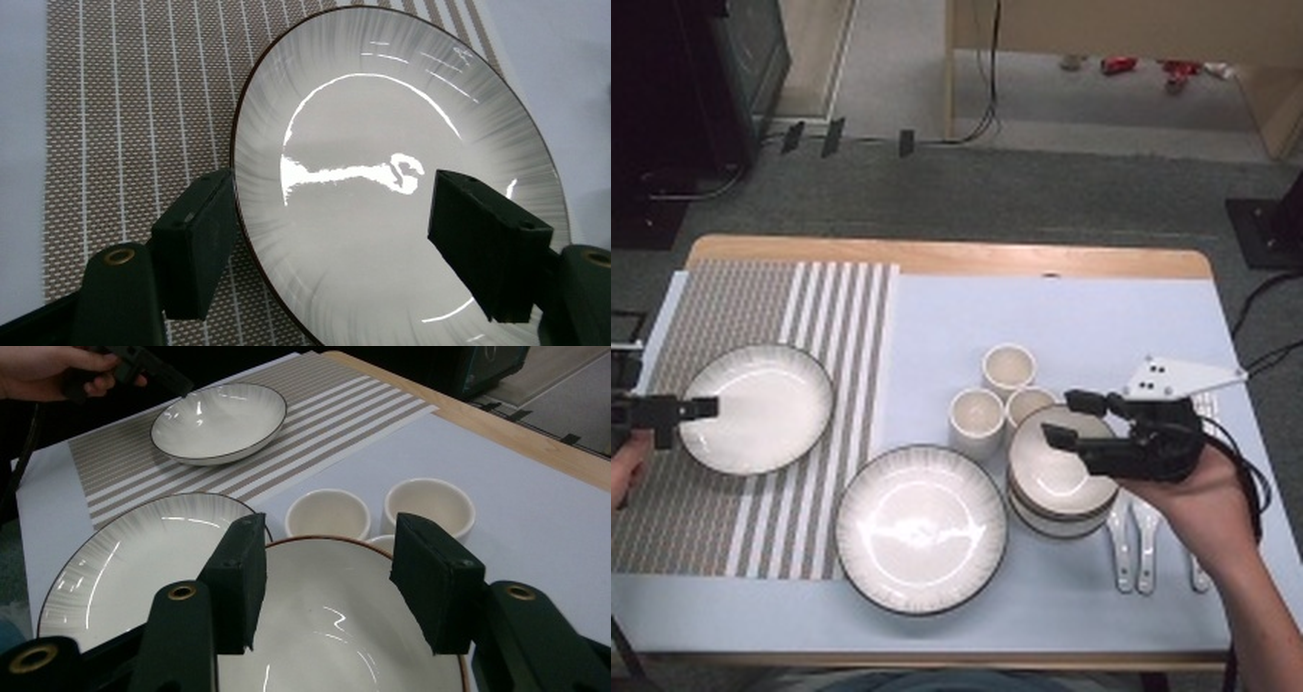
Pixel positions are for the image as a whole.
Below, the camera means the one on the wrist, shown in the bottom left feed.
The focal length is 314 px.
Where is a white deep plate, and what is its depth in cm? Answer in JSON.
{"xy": [219, 423], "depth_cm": 45.5}
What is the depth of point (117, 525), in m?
0.29
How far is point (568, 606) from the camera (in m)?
0.24
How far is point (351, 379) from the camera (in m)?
0.51
